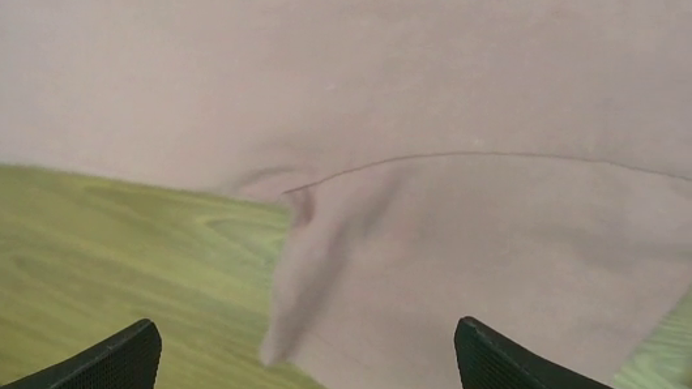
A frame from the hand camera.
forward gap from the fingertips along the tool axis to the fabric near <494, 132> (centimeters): 12
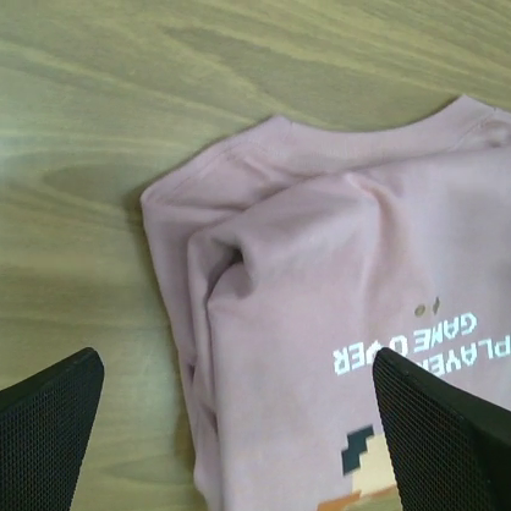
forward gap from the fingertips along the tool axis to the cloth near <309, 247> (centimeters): 8
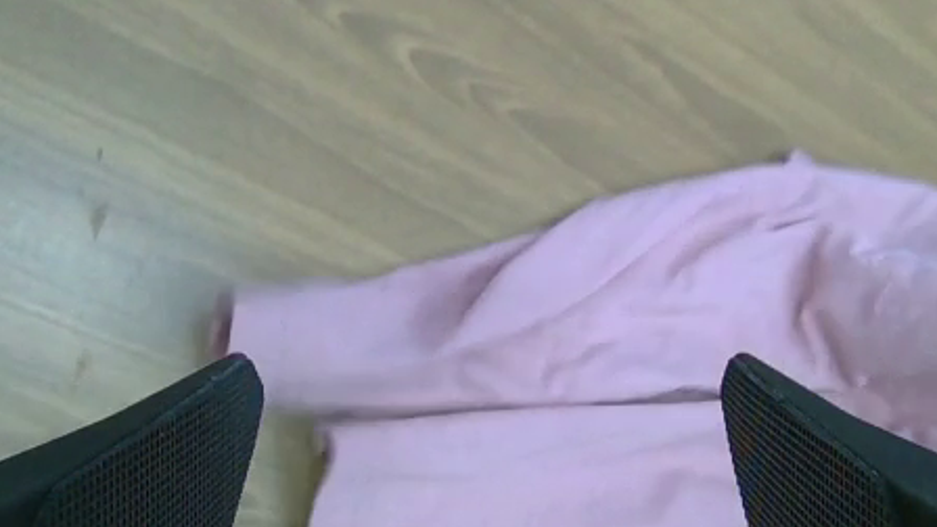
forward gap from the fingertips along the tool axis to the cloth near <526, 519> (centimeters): 8
